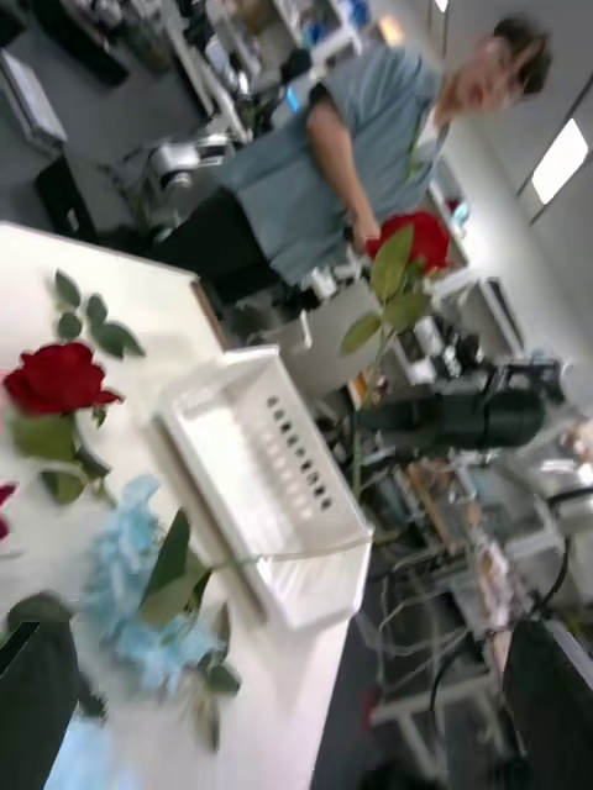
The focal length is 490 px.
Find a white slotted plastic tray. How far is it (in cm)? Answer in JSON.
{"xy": [255, 475], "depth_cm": 78.5}
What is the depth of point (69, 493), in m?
0.431
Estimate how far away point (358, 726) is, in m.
2.338
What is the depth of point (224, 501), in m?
0.600
